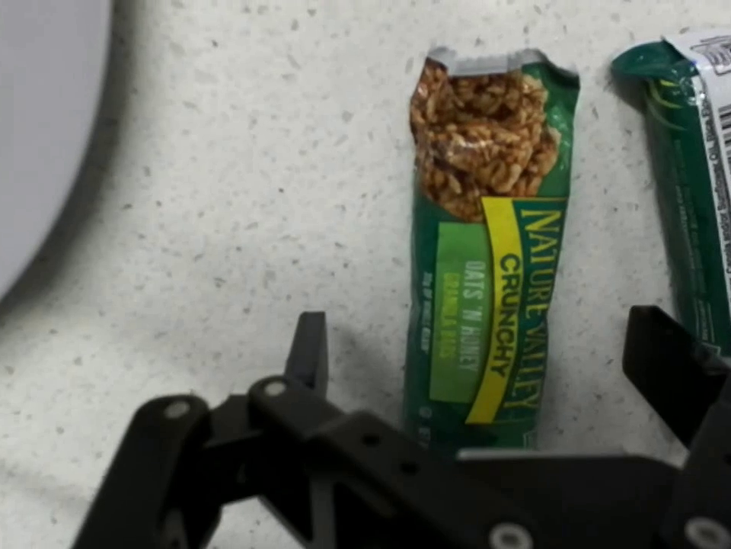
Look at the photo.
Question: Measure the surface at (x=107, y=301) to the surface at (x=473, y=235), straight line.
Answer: About 11.1 cm.

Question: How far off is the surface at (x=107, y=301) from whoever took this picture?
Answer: About 17.0 cm.

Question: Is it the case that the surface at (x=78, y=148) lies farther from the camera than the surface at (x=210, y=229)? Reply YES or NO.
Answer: NO.

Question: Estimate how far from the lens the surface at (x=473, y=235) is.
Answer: About 14.6 cm.

